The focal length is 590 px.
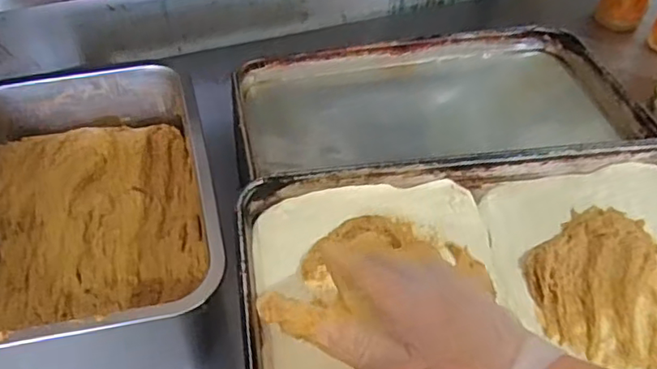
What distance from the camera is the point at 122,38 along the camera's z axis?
93.1 centimetres

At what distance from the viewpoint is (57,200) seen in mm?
647

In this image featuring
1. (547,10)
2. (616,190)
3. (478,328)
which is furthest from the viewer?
(547,10)

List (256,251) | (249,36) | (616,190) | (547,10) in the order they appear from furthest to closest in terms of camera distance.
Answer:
(547,10) > (249,36) > (616,190) > (256,251)

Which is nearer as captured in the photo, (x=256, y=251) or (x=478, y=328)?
(x=478, y=328)

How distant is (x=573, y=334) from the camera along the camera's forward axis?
449 mm

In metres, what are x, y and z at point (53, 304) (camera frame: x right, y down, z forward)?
(-0.283, 0.124, 0.575)

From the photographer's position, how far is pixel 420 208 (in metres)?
0.518

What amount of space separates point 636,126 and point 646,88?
0.349m

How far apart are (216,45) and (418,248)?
0.706m

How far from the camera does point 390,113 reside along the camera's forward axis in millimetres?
671

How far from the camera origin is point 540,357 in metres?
0.282

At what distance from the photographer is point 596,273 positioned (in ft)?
1.588

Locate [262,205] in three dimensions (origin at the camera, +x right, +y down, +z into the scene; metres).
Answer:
(-0.059, 0.019, 0.518)

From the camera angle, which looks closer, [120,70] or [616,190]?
[616,190]

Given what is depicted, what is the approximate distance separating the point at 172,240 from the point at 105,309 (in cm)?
9.7

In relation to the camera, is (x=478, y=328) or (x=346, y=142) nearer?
(x=478, y=328)

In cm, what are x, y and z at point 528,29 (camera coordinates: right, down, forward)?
(23.5, -18.5, 74.9)

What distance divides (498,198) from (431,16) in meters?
0.686

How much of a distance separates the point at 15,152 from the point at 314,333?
524 mm

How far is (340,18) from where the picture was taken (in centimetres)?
106.2

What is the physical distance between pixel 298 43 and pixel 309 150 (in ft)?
1.636

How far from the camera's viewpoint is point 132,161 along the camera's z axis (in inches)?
26.90
